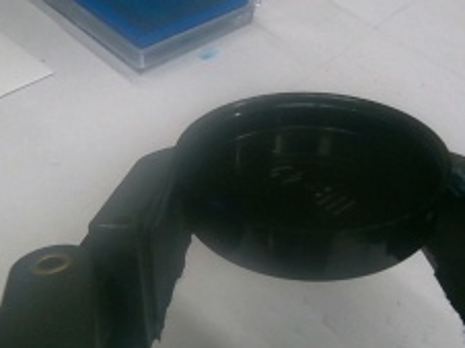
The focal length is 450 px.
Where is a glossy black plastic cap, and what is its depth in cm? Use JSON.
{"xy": [313, 169], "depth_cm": 9.3}
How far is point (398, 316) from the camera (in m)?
0.161
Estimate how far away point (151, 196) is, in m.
0.076
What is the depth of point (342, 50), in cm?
27.1
